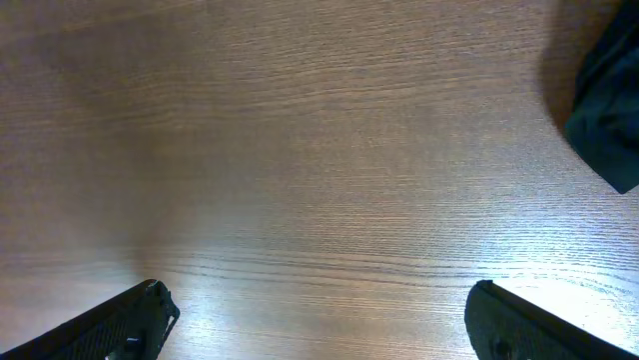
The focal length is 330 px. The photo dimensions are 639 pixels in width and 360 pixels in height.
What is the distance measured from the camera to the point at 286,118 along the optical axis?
0.964ft

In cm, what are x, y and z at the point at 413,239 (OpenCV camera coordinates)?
(8.9, 5.5, 29.5)

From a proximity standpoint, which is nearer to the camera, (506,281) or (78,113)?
(506,281)

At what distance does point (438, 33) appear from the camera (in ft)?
0.82

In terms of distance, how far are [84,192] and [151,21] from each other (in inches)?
8.16

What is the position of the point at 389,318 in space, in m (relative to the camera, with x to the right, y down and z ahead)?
(0.073, 0.138, 0.320)

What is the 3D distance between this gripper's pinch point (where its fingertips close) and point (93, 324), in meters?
0.05

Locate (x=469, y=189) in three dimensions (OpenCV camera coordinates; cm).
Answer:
(13.0, 0.9, 27.4)

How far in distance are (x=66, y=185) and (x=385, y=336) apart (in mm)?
391

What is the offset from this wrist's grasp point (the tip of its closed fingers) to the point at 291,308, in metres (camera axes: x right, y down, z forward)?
(-0.027, 0.102, 0.248)

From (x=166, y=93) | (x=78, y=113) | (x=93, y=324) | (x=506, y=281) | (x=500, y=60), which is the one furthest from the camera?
(x=78, y=113)

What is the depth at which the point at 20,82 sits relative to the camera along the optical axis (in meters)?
0.35

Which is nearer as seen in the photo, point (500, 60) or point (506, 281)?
point (500, 60)

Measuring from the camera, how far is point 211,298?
1.191 feet

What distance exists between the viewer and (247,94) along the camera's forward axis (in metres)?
0.30

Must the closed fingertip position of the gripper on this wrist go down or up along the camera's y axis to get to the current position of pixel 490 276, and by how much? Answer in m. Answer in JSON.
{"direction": "down", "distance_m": 0.052}

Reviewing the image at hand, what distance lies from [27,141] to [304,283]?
35.3 centimetres

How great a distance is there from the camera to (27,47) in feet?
1.10

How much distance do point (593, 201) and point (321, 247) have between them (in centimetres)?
22.9

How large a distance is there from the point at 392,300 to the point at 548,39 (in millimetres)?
253

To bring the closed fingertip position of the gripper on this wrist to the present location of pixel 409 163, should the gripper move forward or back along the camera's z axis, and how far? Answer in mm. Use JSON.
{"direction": "forward", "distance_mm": 185}

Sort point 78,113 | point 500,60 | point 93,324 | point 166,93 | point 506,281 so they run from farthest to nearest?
point 78,113 → point 166,93 → point 506,281 → point 500,60 → point 93,324

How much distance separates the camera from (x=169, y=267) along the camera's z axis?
0.36m

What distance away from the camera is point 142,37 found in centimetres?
30.5

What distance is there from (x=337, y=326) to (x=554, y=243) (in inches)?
8.42

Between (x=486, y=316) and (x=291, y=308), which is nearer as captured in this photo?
(x=486, y=316)

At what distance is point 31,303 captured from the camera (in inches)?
17.02
